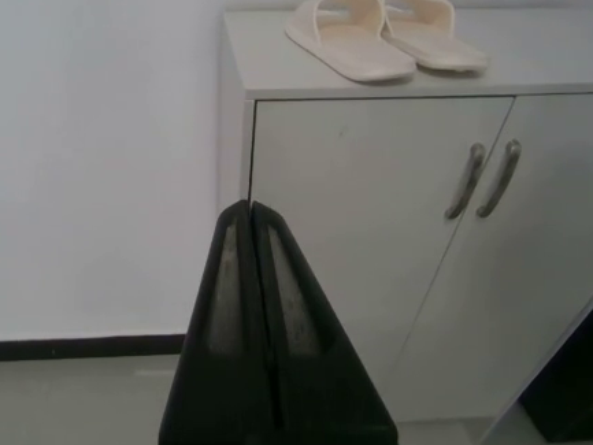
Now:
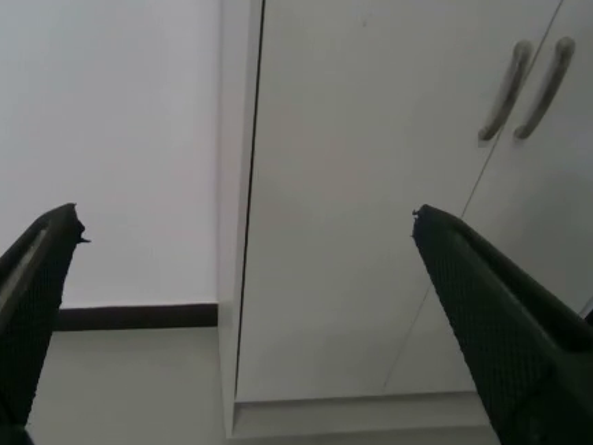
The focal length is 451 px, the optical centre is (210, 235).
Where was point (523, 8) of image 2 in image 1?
[477, 119]
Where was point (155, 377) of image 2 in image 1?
[159, 402]
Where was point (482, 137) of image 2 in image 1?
[448, 216]
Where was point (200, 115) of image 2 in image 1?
[200, 170]
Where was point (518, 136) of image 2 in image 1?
[479, 214]
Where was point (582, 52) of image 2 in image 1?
[530, 150]
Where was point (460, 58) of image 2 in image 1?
[425, 157]
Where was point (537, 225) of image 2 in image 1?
[501, 282]
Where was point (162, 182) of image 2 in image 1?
[165, 228]
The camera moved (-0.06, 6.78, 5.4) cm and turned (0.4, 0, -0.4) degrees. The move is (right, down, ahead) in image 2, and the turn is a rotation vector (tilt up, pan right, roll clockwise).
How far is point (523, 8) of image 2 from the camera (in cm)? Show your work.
Match in image 1: (477, 119)
Lens distortion: too large to triangulate
Depth by eye ≈ 31.0 cm
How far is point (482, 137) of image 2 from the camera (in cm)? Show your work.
Match in image 1: (448, 216)
Lens distortion: small
With the camera's turn undone = (448, 216) rotated by (-0.4, 0, 0.4) degrees = (448, 221)
Parallax in y = 221 − 137 = 84 px
Pixels from centre = 221 − 235 = -14 px
Depth = (focal length × move down − pixels from centre × move ahead) / parallax = (451 × 6.78 − (-14) × 5.4) / 84 = (3057.78 − (-75.6)) / 84 = 3133.38 / 84 = 37.3 cm
